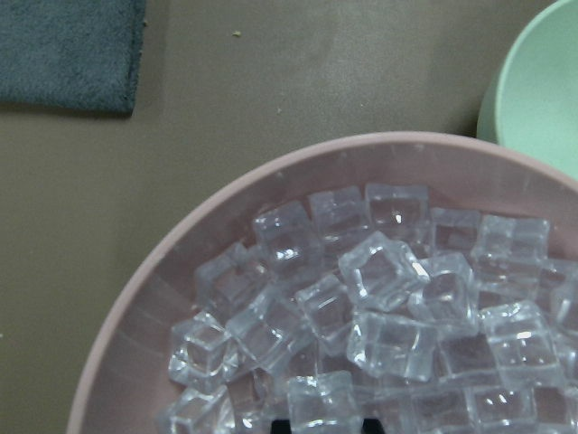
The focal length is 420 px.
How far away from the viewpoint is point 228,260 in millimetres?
158

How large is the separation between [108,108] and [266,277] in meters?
0.130

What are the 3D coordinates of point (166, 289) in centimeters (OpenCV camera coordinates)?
(-4.1, 2.5, 14.0)

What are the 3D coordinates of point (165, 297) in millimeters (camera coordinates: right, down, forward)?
(-42, 27, 141)

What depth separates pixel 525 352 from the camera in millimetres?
151

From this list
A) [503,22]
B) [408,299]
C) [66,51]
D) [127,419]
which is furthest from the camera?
[503,22]

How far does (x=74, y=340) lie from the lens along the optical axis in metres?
0.209

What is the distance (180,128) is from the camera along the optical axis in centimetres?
22.6

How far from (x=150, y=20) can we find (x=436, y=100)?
167mm

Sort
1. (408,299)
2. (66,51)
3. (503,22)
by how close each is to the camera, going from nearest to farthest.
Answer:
(408,299) → (66,51) → (503,22)

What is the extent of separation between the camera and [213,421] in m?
0.155

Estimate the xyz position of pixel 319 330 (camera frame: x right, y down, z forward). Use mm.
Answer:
(11, 43, 158)

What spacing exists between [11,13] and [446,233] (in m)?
0.241

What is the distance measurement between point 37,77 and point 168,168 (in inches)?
3.10

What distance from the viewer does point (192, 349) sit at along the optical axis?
0.156 meters

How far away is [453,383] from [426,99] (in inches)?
6.09

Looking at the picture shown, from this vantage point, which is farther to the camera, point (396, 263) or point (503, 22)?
point (503, 22)

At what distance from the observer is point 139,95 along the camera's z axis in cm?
22.6

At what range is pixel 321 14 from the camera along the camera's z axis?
24.0 cm

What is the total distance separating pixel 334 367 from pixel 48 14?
225 mm

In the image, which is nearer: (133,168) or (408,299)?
(408,299)

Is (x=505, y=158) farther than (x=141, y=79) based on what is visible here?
No

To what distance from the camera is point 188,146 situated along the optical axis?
0.738ft
